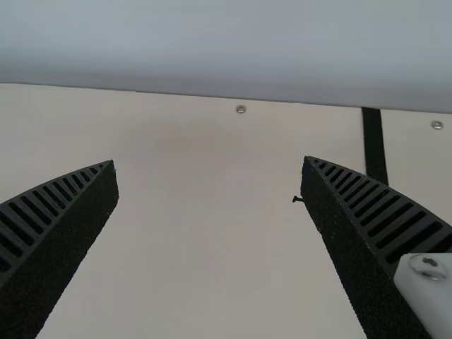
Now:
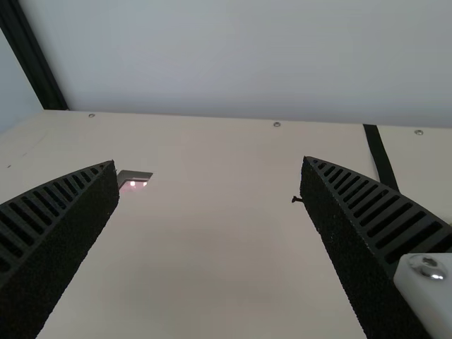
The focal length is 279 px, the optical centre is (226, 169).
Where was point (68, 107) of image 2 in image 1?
out of view
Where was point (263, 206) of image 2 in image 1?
[216, 279]
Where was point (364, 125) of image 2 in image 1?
[363, 108]
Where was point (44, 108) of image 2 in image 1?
out of view
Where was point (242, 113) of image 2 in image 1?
[195, 81]
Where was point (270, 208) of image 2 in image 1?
[225, 284]
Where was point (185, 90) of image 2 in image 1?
[106, 51]
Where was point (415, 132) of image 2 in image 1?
[432, 125]
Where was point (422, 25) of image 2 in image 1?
out of view
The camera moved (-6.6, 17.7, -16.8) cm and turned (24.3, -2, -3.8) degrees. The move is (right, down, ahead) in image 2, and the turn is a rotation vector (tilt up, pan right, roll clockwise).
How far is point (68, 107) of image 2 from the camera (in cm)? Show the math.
In image 1: out of view, so can't triangulate
Depth ≈ 72.7 cm
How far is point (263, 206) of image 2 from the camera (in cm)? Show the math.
In image 1: (216, 279)
Lens distortion: small
With the camera's turn undone = (216, 279) rotated by (-24.3, 2, 3.8) degrees = (210, 455)
Disparity in y = 455 - 206 = 249 px
Pixels from centre = 455 - 169 = 286 px
Depth = (focal length · move down - pixels from centre · move ahead) / disparity = (279 · 17.7 - 286 · (-16.8)) / 249 = (4938.3 - (-4804.8)) / 249 = 9743.1 / 249 = 39.1 cm
